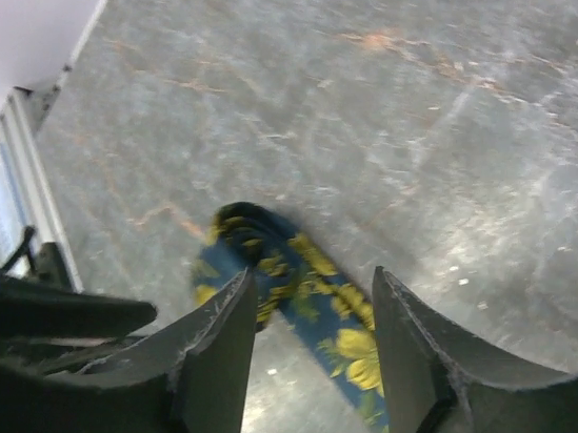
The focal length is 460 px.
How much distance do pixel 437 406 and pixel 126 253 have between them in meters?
0.354

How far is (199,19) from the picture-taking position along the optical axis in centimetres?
34.4

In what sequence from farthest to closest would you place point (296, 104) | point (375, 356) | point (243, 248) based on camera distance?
point (296, 104), point (243, 248), point (375, 356)

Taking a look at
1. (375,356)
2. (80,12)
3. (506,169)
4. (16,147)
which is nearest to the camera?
(506,169)

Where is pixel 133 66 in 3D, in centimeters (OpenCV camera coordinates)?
(-13.1, -12.7, 39.8)

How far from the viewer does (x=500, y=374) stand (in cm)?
6.6

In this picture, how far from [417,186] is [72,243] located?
0.355 metres

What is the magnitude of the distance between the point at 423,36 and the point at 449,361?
195 millimetres

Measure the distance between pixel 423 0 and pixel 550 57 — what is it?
72 mm

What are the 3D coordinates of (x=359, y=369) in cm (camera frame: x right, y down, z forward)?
(3.5, 7.6, 22.1)

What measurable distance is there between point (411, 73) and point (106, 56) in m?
0.310

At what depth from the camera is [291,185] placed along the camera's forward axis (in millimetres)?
277

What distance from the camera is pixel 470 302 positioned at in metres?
0.203

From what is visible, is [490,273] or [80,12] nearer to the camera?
[490,273]

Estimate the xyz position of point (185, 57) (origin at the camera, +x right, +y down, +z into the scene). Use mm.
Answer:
(-77, -120, 351)

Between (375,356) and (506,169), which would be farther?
(375,356)

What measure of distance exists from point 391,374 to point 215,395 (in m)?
0.048

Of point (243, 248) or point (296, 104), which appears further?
point (296, 104)

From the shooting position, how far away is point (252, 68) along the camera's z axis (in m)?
0.305

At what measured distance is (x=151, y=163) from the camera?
14.67 inches

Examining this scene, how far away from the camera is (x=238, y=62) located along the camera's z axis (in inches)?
12.33

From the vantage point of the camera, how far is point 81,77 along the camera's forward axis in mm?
457

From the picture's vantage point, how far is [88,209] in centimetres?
43.3
